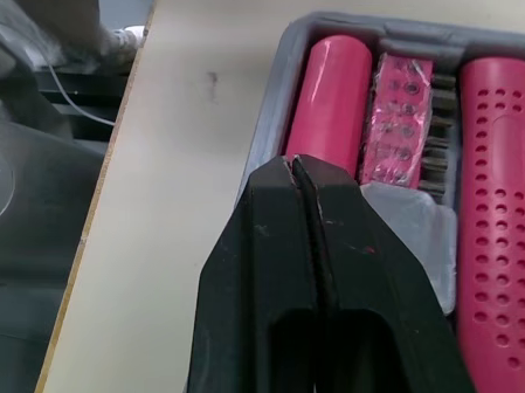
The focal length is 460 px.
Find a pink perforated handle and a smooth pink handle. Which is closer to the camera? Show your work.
Pink perforated handle: pixel (503, 245), depth ≈ 11.7 cm
Smooth pink handle: pixel (332, 104), depth ≈ 14.0 cm
Depths: 11.7 < 14.0
Answer: pink perforated handle
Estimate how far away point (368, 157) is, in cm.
13.4
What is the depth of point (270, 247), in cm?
6.4
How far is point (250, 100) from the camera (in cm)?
16.2
